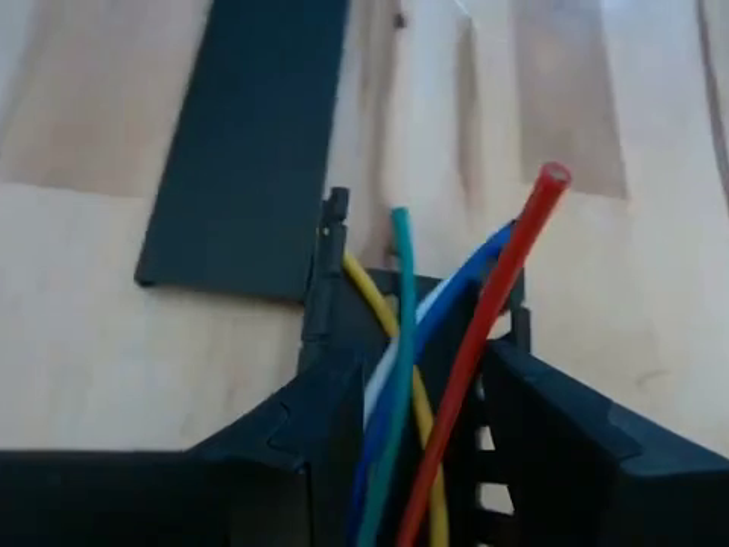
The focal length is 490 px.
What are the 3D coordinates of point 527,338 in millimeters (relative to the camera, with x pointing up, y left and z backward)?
(-20, -49, -146)

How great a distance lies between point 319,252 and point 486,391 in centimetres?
6.6

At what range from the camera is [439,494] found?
0.392 ft

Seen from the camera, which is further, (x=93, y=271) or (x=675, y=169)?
(x=675, y=169)

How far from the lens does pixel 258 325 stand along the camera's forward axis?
0.142 meters

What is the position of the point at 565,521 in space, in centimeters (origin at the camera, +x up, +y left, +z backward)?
(-3.5, -2.9, -6.8)

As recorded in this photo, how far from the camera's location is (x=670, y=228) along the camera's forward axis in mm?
172

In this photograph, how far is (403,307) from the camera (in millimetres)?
139

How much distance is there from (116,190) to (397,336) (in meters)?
0.097

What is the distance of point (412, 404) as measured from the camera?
0.426 feet

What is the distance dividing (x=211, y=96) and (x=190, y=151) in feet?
0.077

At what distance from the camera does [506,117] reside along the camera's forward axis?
18.4cm

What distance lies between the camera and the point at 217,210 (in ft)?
0.504

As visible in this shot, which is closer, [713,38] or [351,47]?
[351,47]

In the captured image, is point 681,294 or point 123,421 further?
point 681,294

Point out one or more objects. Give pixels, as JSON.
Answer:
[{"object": "cables", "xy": [406, 357]}]

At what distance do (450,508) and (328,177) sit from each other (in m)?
0.106

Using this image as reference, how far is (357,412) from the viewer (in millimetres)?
90
